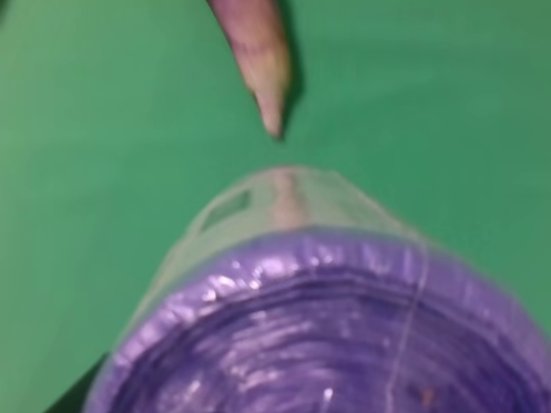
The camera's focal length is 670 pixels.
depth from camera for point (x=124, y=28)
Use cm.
37.1 cm.
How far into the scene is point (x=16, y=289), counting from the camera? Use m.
0.325 m.
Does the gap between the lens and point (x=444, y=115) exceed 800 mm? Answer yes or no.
No.
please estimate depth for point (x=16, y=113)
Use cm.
35.6 cm.
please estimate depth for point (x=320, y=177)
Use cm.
33.2 cm.
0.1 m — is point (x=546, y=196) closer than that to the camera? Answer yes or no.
No.
